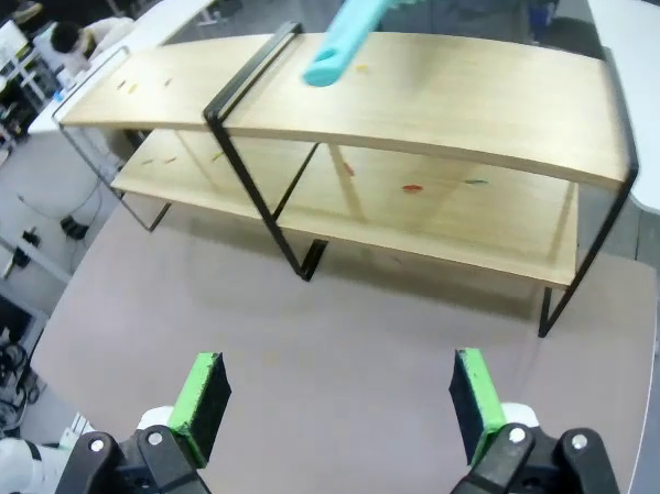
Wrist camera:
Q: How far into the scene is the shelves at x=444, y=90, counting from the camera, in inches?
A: 14.0in
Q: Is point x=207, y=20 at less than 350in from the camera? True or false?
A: True
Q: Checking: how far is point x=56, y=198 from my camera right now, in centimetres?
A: 263.2cm
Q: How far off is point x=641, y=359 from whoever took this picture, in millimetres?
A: 455mm
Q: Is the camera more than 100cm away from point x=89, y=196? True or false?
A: True
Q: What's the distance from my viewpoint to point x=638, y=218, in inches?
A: 54.6in
